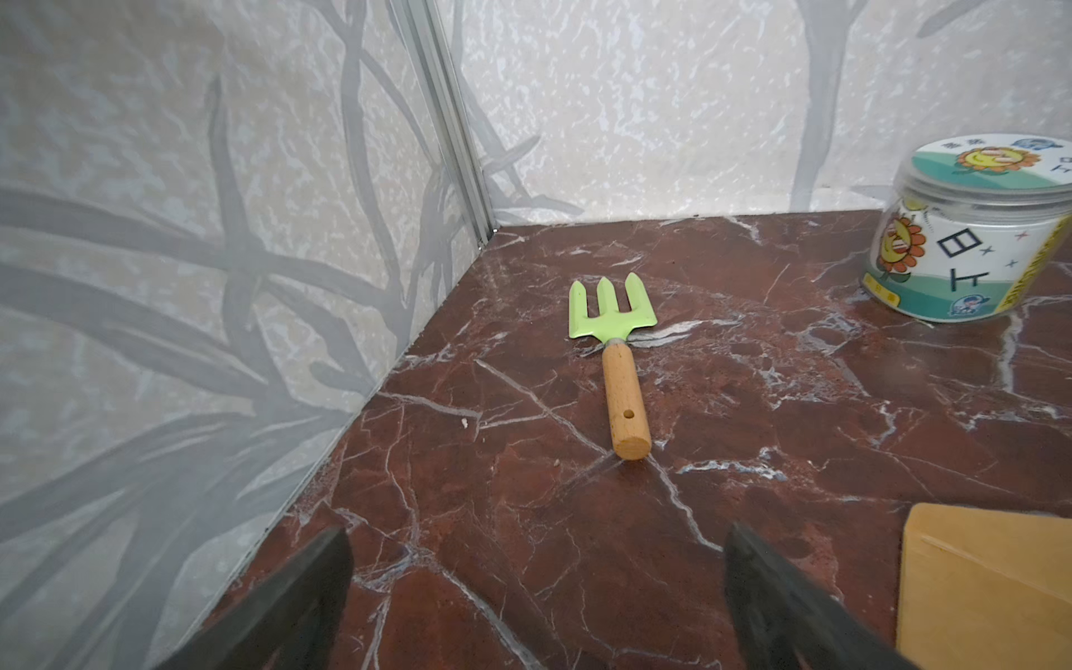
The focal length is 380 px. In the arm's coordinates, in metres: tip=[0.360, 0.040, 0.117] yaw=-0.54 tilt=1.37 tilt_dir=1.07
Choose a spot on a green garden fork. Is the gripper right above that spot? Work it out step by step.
Green garden fork: at (631, 436)
Going straight down, the gripper lands at: (586, 667)
Offset right in the picture ≈ 0.038 m
Offset up in the picture ≈ 0.088 m
Picture right, in the arm's axes = (cos(yaw), sin(yaw)) = (cos(-0.54), sin(-0.54)) = (0.858, -0.514)
Picture up, in the arm's axes = (-sin(yaw), cos(yaw)) = (0.514, 0.858)
Move = offset right × picture right + offset up × picture up = 0.038 × (0.858, -0.514) + 0.088 × (0.514, 0.858) = (0.078, 0.056) m
New position = tip + move = (0.360, 0.040) + (0.078, 0.056) = (0.438, 0.096) m
Distance to move = √(0.078² + 0.056²) = 0.096 m
Lined up (within 0.02 m)? 0.096 ≥ 0.02, so no
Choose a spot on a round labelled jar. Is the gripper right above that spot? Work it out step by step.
Round labelled jar: at (977, 221)
Going straight down, the gripper lands at: (586, 667)
Offset right in the picture ≈ 0.249 m
Offset up in the picture ≈ 0.158 m
Picture right, in the arm's axes = (cos(yaw), sin(yaw)) = (cos(-0.54), sin(-0.54)) = (0.858, -0.514)
Picture up, in the arm's axes = (-sin(yaw), cos(yaw)) = (0.514, 0.858)
Move = offset right × picture right + offset up × picture up = 0.249 × (0.858, -0.514) + 0.158 × (0.514, 0.858) = (0.295, 0.008) m
New position = tip + move = (0.360, 0.040) + (0.295, 0.008) = (0.655, 0.048) m
Distance to move = √(0.295² + 0.008²) = 0.295 m
Lined up (within 0.02 m)? 0.295 ≥ 0.02, so no
